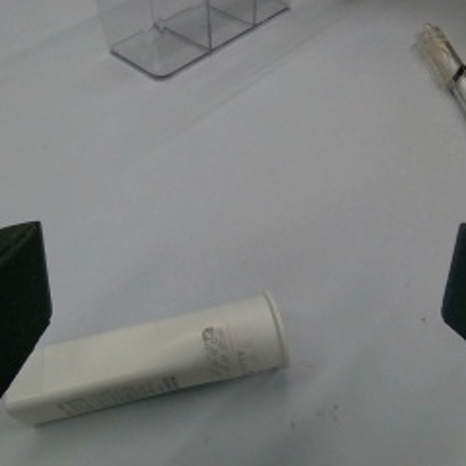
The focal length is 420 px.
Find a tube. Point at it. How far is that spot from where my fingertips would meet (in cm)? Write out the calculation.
Where the fingertips would meet: at (251, 261), depth ~ 11.4 cm
Tube: at (164, 358), depth ~ 13.1 cm
Ahead = object depth - fingertip depth = 13.1 - 11.4 = 1.7 cm
Right of the fingertips ~ -2.6 cm
Down from the fingertips ~ 3.1 cm
Distance = sqrt(ahead**2 + right**2 + down**2) = sqrt(1.7**2 + (-2.6)**2 + 3.1**2) = 4.4 cm
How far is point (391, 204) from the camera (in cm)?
19.1
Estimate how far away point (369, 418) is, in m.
0.138
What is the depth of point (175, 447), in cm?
13.6
